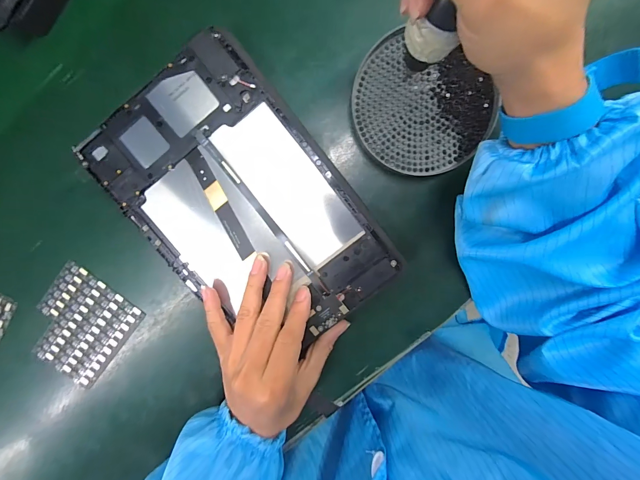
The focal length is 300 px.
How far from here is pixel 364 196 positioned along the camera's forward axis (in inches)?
10.69

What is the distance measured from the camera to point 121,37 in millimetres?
255

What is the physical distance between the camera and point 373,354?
288mm

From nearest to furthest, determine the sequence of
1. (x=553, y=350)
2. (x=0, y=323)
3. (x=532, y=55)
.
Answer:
(x=532, y=55), (x=553, y=350), (x=0, y=323)

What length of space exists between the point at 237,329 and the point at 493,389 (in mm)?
213

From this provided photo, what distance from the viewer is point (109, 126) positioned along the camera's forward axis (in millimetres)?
236

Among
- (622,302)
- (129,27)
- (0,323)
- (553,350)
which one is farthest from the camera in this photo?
(0,323)

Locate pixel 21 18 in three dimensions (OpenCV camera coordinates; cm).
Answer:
(-23.7, -17.5, 24.1)

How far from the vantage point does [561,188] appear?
0.620 ft

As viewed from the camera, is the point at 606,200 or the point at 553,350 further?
the point at 553,350

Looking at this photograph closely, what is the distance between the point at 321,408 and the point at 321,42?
0.327 m

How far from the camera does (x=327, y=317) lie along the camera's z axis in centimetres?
25.3

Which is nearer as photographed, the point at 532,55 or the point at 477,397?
the point at 532,55

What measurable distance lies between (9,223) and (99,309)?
10.8cm

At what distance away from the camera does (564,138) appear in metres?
0.172

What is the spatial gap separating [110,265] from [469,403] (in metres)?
0.343

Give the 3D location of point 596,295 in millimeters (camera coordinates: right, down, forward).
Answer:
(190, 38, 209)

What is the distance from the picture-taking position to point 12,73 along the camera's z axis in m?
0.249

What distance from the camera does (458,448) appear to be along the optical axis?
0.220 m

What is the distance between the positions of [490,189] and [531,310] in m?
0.116

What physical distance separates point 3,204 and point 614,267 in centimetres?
48.8

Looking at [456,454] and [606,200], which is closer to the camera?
[606,200]

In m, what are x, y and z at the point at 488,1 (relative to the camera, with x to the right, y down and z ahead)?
(0.067, -0.095, 0.121)
